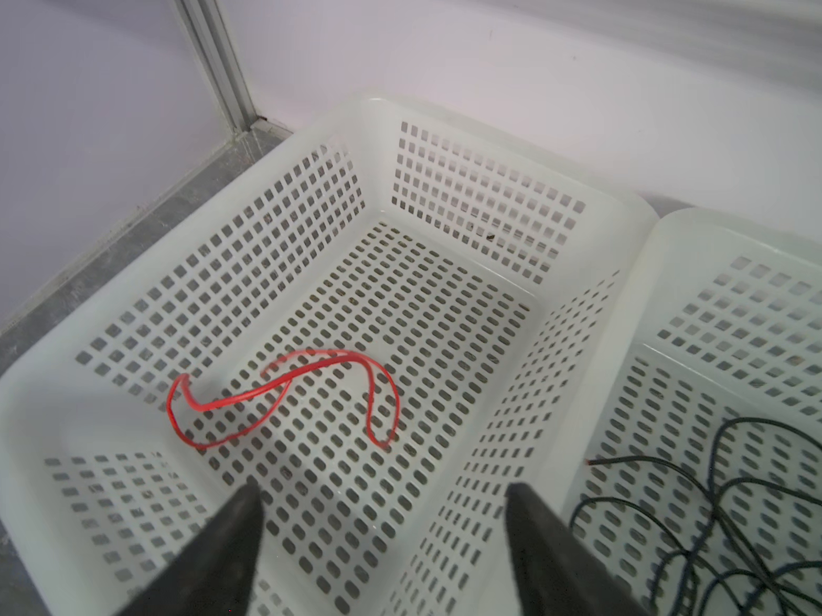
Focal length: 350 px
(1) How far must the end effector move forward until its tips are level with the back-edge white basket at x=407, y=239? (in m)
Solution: 0.28m
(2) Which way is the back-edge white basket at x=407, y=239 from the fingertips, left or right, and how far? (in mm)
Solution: Right 29mm
